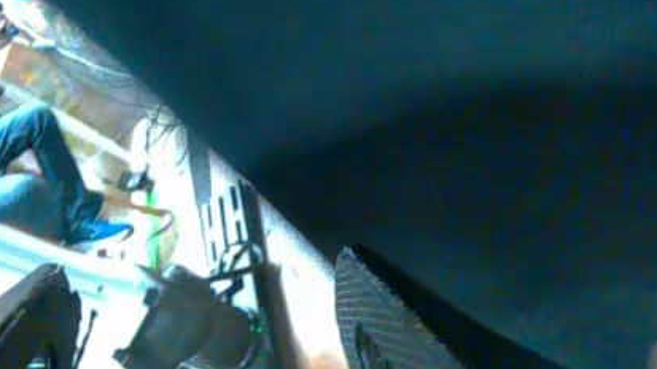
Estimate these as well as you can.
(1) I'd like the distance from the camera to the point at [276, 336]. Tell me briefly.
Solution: The depth is 48.2 cm.
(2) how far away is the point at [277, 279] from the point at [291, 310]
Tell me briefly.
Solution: Roughly 3.5 cm.
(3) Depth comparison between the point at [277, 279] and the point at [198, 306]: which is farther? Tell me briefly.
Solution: the point at [277, 279]
